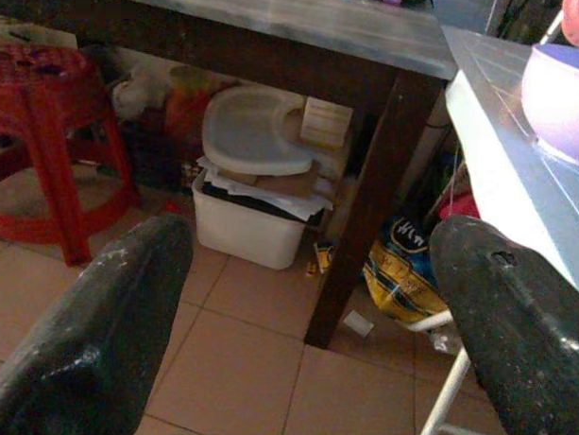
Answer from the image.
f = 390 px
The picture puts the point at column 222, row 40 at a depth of 0.537 meters.
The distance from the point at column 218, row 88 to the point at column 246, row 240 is 0.480 meters.
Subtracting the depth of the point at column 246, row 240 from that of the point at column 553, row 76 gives -0.778 meters.
